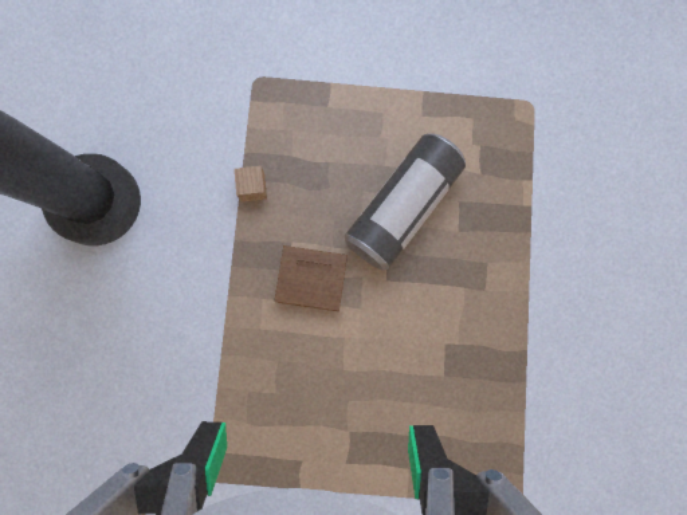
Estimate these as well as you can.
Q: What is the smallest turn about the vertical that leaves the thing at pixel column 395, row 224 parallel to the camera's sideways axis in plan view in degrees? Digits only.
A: 53
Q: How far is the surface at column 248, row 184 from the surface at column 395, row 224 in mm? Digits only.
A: 147
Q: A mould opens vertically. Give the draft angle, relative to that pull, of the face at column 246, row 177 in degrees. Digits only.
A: 90
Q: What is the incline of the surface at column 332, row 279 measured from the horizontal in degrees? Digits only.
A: 0
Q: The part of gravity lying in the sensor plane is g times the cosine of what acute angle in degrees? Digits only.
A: 82
